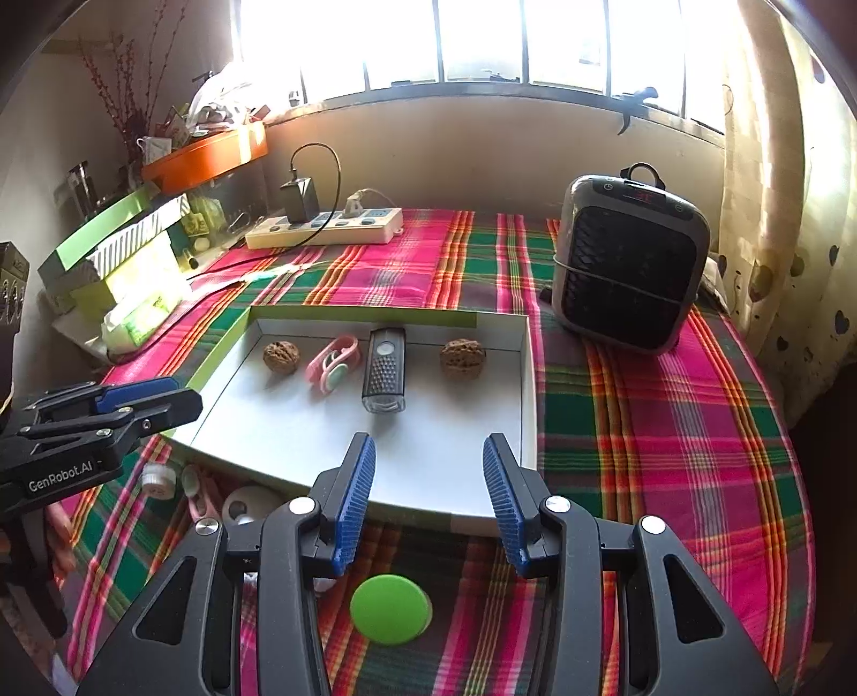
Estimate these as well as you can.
**Question:** Would a 1 cm slot accommodate the black ribbed remote widthwise?
**Answer:** No

**Question:** How much distance separates the camera from the black ribbed remote? Round it.
**Answer:** The depth is 21 cm.

